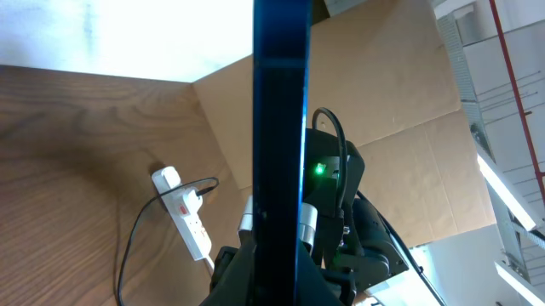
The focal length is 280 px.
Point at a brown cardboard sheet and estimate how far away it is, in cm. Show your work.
Pixel: (422, 185)
Edge pixels: (406, 129), (438, 238)
Apparent size = √((438 - 406)² + (238 - 129)²) = 114 px
True size ≈ 39.0 cm
Distance = focal length · true size / apparent size = 280 · 39.0 / 114 = 95.8 cm
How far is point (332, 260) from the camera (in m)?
0.257
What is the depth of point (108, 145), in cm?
47.3
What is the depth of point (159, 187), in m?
0.555
